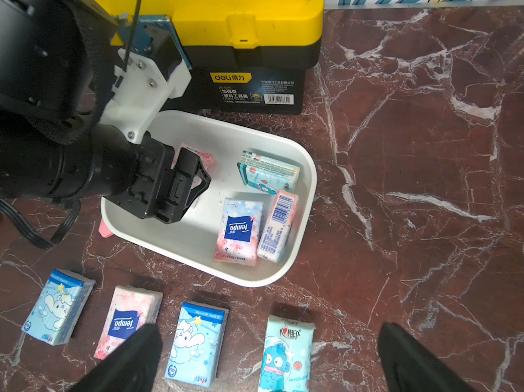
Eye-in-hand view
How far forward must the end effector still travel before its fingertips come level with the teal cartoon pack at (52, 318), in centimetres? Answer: 13.0
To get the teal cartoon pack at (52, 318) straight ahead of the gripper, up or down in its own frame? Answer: down
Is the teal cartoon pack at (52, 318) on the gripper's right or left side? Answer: left
